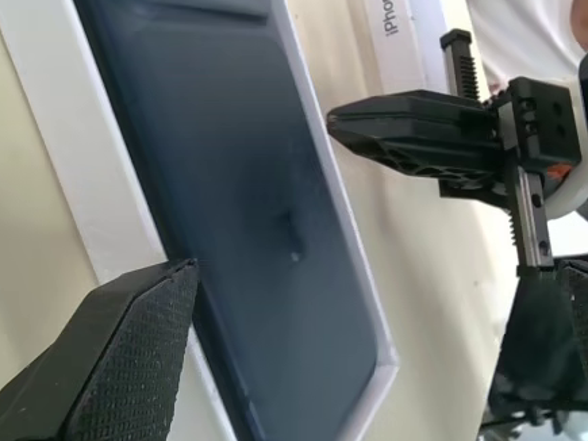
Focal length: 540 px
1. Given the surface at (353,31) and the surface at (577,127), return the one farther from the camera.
surface at (353,31)
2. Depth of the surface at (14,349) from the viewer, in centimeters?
10.8
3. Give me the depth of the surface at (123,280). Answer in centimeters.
8.5
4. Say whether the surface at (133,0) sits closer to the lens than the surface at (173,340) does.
no
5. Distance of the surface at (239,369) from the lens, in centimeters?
12.8
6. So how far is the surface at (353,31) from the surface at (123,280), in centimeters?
26.6
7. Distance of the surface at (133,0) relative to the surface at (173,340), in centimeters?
8.1
